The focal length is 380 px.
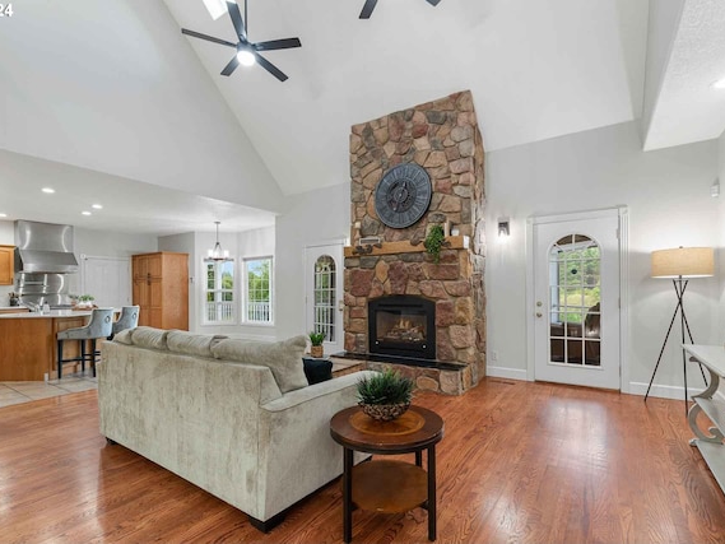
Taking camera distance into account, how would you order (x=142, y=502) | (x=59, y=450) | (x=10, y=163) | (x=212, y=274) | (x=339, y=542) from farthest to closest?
1. (x=212, y=274)
2. (x=10, y=163)
3. (x=59, y=450)
4. (x=142, y=502)
5. (x=339, y=542)

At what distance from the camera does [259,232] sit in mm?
8574

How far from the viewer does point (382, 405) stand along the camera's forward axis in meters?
1.87

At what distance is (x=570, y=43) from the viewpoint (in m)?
3.80

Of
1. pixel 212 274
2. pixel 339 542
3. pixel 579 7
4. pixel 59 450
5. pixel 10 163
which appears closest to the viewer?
pixel 339 542

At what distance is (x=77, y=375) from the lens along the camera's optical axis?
17.5ft

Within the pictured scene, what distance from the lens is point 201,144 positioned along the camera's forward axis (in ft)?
18.3

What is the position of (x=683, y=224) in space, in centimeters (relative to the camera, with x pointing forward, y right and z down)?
(393, 335, -49)

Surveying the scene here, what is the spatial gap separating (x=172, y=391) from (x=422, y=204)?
354 cm

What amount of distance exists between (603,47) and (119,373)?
5.22m

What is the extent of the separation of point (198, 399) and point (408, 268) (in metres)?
3.18

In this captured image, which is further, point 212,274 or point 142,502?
point 212,274

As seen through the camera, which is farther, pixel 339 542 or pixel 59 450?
pixel 59 450

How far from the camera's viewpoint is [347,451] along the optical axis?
1.83 meters

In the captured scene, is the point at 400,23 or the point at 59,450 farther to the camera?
the point at 400,23

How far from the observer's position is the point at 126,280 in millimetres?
9049

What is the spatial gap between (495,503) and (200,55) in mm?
6271

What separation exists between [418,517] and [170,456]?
1.57m

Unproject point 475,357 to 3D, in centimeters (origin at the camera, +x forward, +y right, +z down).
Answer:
(466, 140, 105)

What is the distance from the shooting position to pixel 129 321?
18.8 ft

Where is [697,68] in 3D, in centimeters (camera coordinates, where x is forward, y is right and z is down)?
(264, 235, -143)

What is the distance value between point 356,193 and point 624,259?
137 inches

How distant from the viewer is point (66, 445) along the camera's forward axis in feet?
9.74
